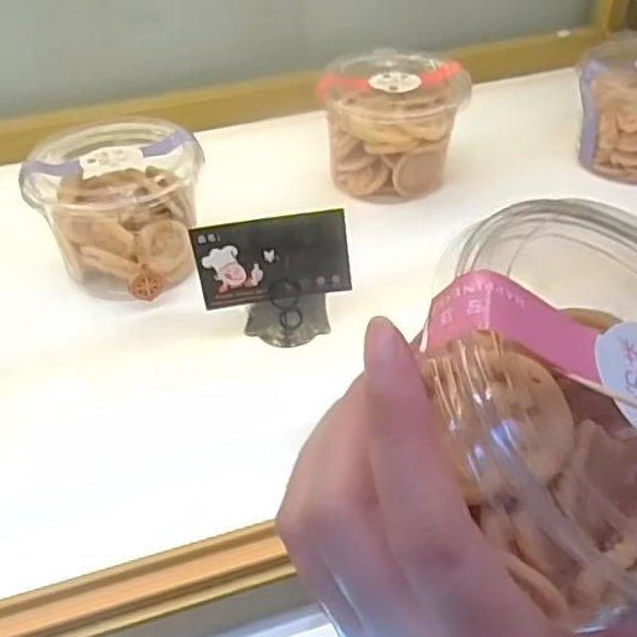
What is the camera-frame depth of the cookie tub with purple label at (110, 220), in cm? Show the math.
Edges: (18, 179), (198, 179)
Physical size across the view ≈ 12.4 cm
Size in the image = 198 - 18 = 180 px
Focal length ≈ 740 px
Depth = focal length × physical size / size in the image = 740 × 12.4 / 180 = 51.0 cm
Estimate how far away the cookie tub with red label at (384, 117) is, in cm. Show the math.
Edges: (316, 93), (471, 93)
Physical size across the view ≈ 12.7 cm
Size in the image = 471 - 316 = 155 px
Depth = focal length × physical size / size in the image = 740 × 12.7 / 155 = 60.6 cm
